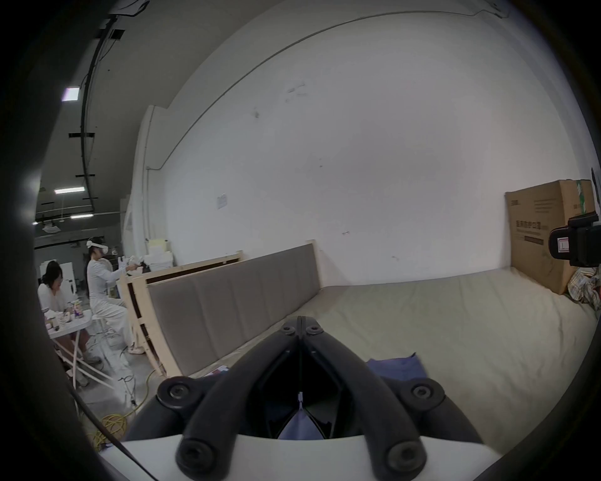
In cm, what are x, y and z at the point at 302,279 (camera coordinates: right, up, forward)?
(1.0, -24.8, 113.8)

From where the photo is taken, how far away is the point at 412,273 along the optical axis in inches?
41.37

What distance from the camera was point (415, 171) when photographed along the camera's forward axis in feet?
3.17

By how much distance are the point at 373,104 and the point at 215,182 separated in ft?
6.27

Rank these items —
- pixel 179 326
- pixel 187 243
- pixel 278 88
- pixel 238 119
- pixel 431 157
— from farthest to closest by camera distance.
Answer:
pixel 187 243, pixel 238 119, pixel 278 88, pixel 431 157, pixel 179 326

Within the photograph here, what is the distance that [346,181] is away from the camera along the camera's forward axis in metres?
1.22

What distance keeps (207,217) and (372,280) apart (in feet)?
6.86

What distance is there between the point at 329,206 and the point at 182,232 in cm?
260.9

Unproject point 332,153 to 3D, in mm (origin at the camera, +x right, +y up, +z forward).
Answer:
(244, 669, 1237)

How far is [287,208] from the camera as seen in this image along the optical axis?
4.913ft

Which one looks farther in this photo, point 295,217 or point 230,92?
point 230,92

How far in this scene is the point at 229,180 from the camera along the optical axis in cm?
184.3

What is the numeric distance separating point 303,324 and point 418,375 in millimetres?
493

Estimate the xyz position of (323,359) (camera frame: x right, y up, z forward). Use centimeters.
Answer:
(1.0, -5.2, 6.7)

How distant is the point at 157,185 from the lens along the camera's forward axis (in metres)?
3.24

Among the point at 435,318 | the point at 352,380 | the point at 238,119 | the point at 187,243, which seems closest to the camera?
the point at 352,380

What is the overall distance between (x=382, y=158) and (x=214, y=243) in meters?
2.07

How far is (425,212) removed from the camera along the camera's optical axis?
0.97m

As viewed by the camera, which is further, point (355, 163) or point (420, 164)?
point (355, 163)

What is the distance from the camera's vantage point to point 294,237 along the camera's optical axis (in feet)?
4.91

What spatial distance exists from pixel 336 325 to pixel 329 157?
1.15 metres

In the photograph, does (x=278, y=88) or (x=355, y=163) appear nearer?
(x=355, y=163)

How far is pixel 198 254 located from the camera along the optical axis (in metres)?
2.38
